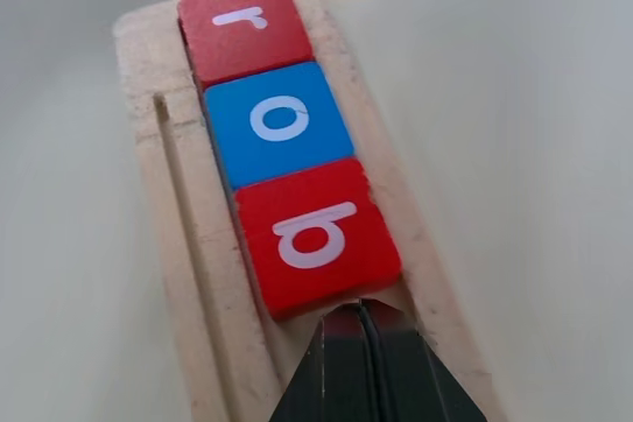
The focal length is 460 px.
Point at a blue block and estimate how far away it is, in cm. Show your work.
Location: (276, 121)
Edge pixels: (213, 141), (336, 105)
Size in the image = √((336 - 213)² + (141 - 105)²) = 128 px
Physical size ≈ 3.0 cm
Distance from the camera = focal length · physical size / size in the image = 460 · 3.0 / 128 = 10.8 cm
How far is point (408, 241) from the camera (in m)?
0.104
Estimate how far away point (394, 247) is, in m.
0.098
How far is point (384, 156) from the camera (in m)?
0.112
